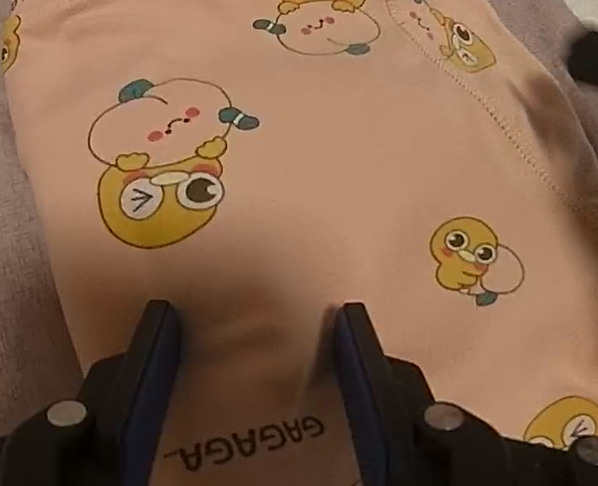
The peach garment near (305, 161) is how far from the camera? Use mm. 135 millimeters
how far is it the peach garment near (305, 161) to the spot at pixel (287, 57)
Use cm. 3.9 centimeters
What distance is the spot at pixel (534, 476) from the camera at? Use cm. 7.3 centimeters
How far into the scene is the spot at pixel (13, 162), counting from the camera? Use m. 0.137 meters
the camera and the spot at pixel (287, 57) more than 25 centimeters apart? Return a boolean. false
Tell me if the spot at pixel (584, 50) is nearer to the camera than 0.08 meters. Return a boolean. false
